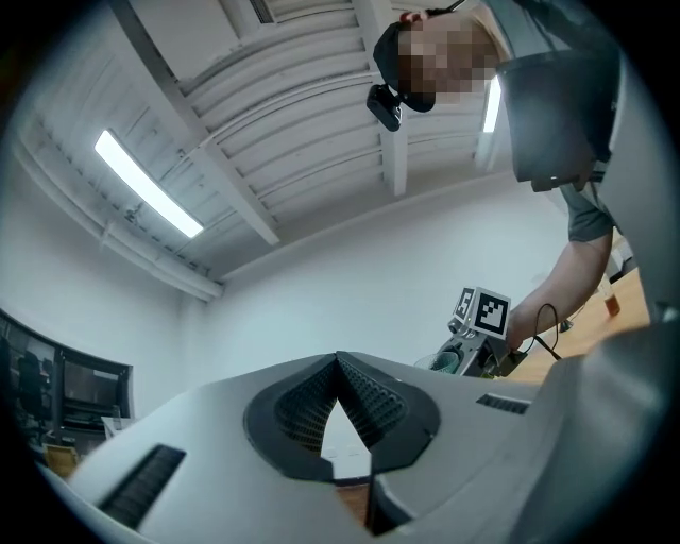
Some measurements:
<question>Give the depth of the surface at (442, 341) relative to the camera. Give it in m.</question>
<answer>1.15</answer>
<question>Distance from camera to the surface at (289, 230) minus distance to the surface at (309, 147): what is it (m)?</question>
<answer>0.68</answer>
<question>How far does the surface at (232, 254) lie from the point of view of this shot (m)?</question>
<answer>2.16</answer>
<question>How far away from the viewer does the surface at (223, 204) sit (m)?</question>
<answer>1.53</answer>
<question>Is the surface at (241, 146) nearer the camera than the surface at (225, 232), or is it the reverse?</question>
<answer>surface at (241, 146)</answer>
